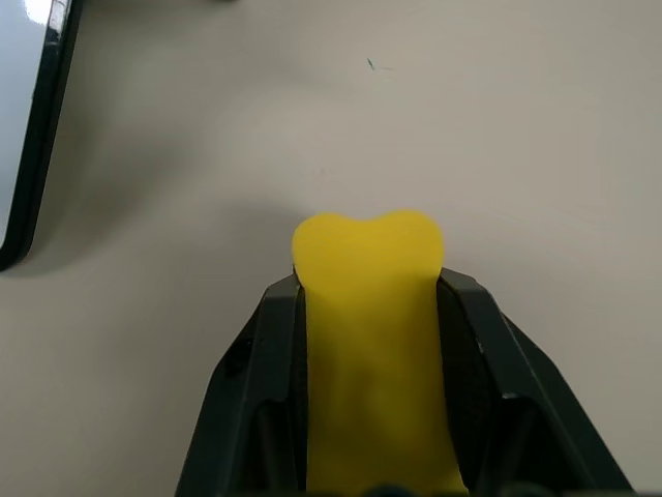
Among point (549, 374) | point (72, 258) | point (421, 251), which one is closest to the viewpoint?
point (549, 374)

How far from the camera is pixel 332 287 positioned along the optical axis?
0.085 meters

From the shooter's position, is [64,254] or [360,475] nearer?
[360,475]

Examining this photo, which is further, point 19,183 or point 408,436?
point 19,183

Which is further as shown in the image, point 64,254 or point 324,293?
point 64,254

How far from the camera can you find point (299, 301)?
8.0 cm

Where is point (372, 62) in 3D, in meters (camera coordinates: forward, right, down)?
(0.173, 0.020, -0.079)

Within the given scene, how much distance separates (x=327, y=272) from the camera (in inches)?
3.42

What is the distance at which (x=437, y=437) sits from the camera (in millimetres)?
76

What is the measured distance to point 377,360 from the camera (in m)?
0.081

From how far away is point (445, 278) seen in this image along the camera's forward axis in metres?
0.085

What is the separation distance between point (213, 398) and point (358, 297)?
0.115ft

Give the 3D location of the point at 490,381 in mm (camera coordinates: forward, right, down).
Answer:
(62, 25, 20)

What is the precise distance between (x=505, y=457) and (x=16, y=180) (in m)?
0.129

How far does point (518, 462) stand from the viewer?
62 millimetres

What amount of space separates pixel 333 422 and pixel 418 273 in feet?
0.114

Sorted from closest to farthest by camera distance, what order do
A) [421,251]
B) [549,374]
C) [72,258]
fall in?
[549,374] → [421,251] → [72,258]

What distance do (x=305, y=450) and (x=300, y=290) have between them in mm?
30

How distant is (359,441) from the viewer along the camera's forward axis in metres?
0.078

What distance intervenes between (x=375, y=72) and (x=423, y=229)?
10.6 cm

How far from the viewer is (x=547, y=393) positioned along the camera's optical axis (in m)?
0.061

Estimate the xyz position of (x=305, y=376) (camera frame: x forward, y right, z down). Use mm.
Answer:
(77, -4, 24)
